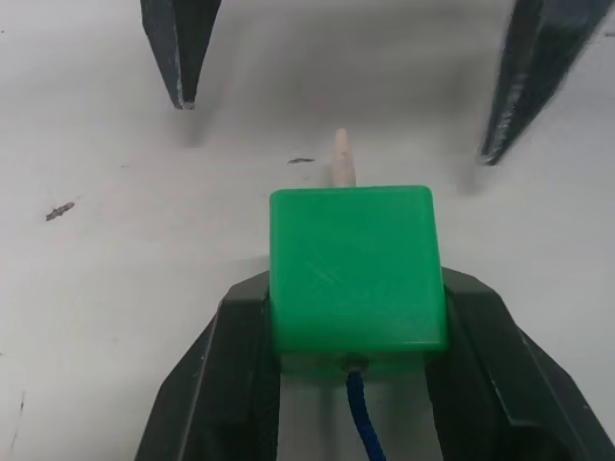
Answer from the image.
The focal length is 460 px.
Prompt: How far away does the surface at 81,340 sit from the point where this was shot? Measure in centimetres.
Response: 10.1

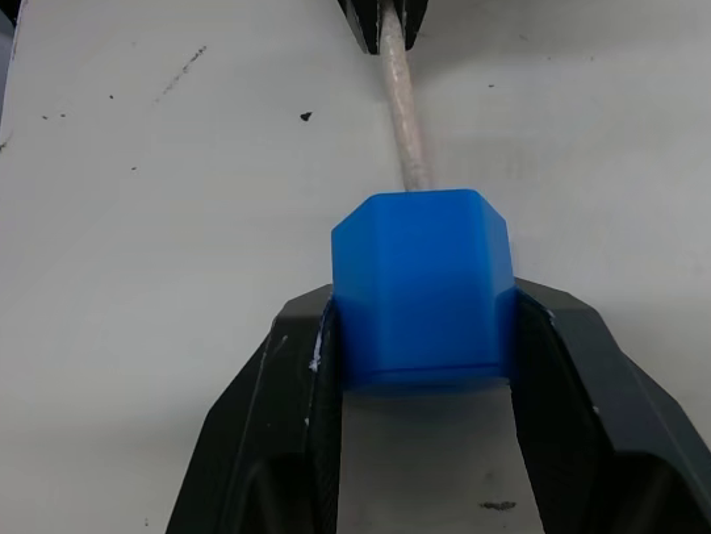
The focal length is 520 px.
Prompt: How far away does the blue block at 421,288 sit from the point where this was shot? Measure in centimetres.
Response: 7.8

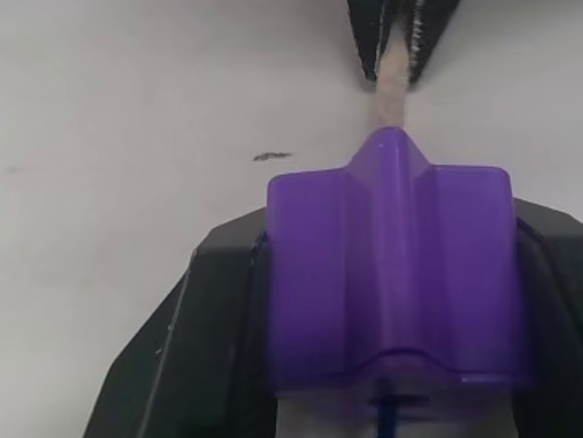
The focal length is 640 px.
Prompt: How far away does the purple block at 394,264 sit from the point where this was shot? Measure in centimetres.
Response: 7.0

